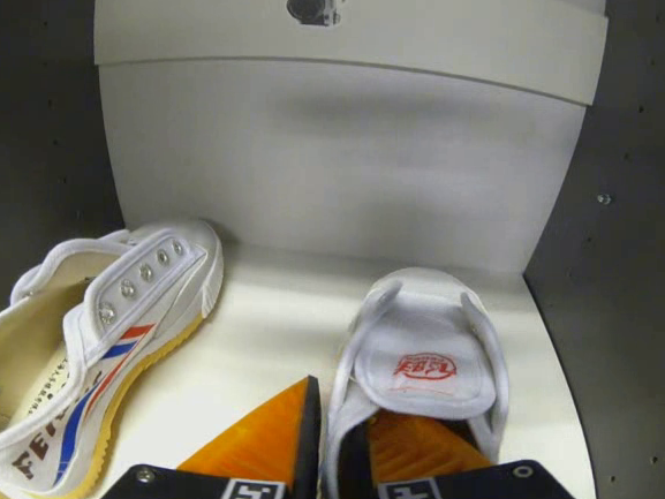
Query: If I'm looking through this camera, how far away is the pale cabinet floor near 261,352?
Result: The camera is 8 in from the pale cabinet floor near 261,352.
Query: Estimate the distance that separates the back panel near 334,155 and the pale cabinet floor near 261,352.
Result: Straight line: 6 in.
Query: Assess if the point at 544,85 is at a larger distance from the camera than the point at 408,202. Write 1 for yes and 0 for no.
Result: 0
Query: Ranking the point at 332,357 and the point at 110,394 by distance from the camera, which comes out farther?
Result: I think the point at 332,357.
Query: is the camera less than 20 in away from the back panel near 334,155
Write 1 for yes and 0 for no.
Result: 1
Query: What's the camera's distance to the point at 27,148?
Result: Its depth is about 6 in.
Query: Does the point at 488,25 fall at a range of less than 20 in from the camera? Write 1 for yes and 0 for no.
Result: 1
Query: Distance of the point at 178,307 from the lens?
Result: The point at 178,307 sits about 7 in away.
